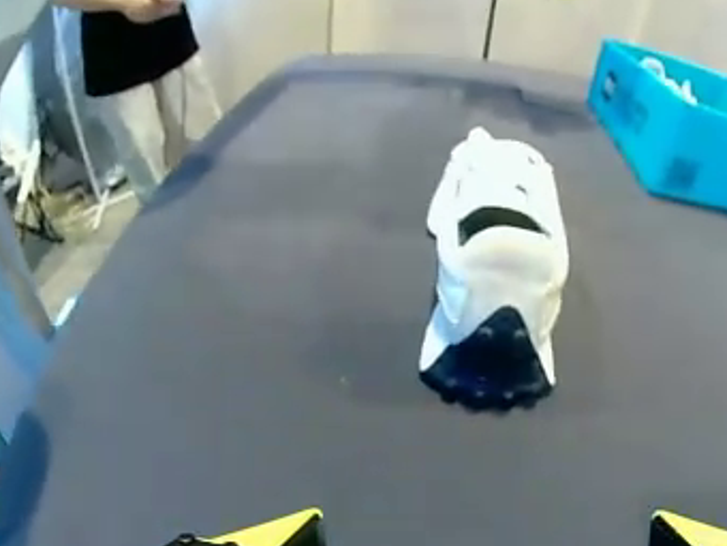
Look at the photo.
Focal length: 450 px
### What's the depth of the surface at <375, 493> in this frame (cm)?
24.5 centimetres

### Given the shoe seen at <492, 258> and the surface at <255, 373>, return the one farther from the camera.
The surface at <255, 373>

### How do the surface at <242, 26> and the surface at <582, 377> compare, which is closer to the camera?
The surface at <582, 377>

### What's the camera's distance to the surface at <704, 277> (cm)?
37.3 centimetres

### If I'm looking through this camera, how far away is the surface at <394, 279> (cm)?
38.5 centimetres

